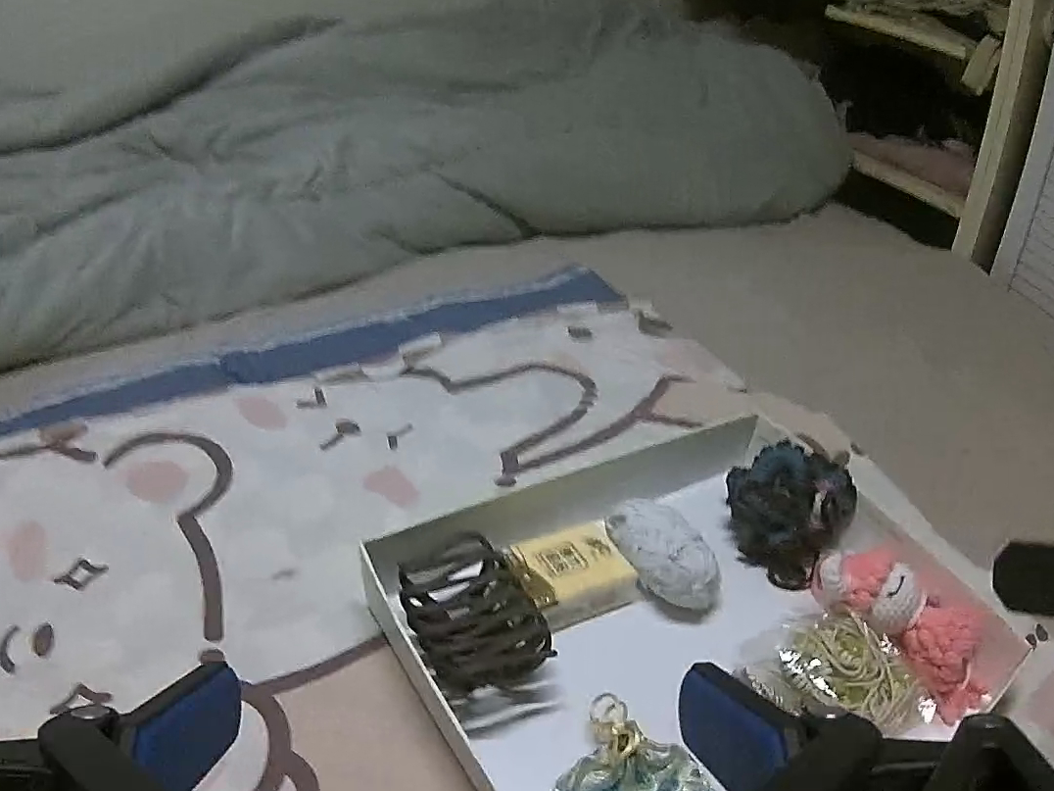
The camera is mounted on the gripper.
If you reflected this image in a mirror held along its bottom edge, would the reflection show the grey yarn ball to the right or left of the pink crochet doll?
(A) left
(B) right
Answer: (A) left
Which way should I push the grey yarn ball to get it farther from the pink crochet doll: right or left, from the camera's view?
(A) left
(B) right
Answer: (A) left
